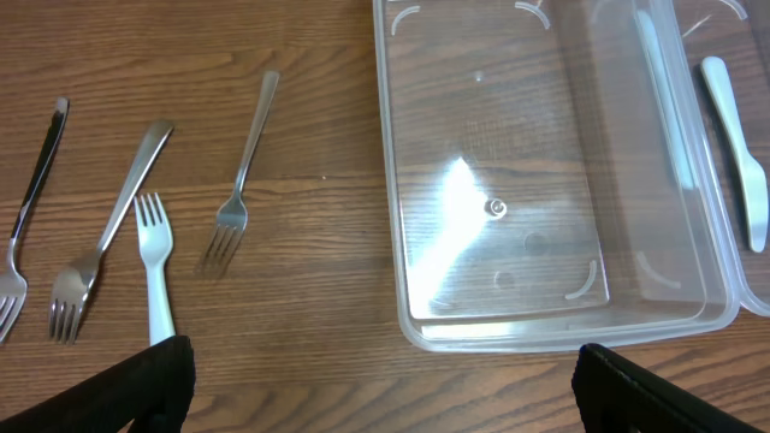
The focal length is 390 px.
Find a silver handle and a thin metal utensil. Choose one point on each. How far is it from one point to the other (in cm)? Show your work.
Silver handle: at (157, 137), depth ~ 32.1 cm
Thin metal utensil: at (231, 215), depth ~ 30.9 cm
Difference across the image ~ 9.3 cm
Depth difference = 32.1 - 30.9 = 1.2 cm
Straight-line distance = sqrt(difference across the image**2 + depth difference**2) = sqrt(9.3**2 + 1.2**2) = 9.4 cm
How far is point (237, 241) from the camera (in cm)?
30.5
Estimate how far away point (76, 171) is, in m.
0.314
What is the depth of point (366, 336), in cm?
29.1
